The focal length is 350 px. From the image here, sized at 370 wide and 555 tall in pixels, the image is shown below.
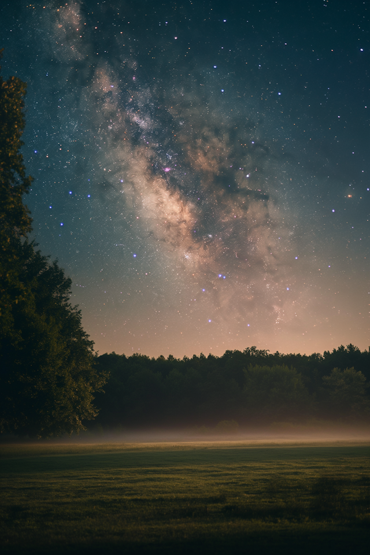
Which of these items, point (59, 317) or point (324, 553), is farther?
point (59, 317)

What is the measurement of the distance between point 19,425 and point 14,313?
1010 cm

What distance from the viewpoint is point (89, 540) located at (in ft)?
24.5

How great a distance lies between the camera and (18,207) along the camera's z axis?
15.5m

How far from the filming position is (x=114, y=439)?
260 ft

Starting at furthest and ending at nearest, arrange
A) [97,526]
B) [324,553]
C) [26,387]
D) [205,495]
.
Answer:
1. [26,387]
2. [205,495]
3. [97,526]
4. [324,553]

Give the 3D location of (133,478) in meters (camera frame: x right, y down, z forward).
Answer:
(-2.24, 8.78, 15.46)

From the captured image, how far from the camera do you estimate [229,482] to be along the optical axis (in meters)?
14.0

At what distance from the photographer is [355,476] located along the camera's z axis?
1474 centimetres

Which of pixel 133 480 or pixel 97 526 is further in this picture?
pixel 133 480

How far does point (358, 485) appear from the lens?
500 inches

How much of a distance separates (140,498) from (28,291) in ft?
30.6

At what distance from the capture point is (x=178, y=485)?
1348 cm

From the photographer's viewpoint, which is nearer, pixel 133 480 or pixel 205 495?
pixel 205 495

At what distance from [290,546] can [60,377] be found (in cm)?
2843

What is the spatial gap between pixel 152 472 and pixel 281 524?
34.0ft

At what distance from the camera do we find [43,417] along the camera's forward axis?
96.6ft

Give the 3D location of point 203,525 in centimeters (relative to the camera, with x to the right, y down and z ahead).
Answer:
(43, 589, 839)

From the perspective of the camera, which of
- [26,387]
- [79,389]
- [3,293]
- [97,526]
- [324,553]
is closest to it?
[324,553]

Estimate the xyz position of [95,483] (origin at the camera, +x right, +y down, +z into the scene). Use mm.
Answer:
(-3629, 8320, 14273)

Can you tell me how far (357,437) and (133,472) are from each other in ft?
198

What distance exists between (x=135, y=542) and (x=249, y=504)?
4286 millimetres

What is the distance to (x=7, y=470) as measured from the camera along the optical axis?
1834 centimetres
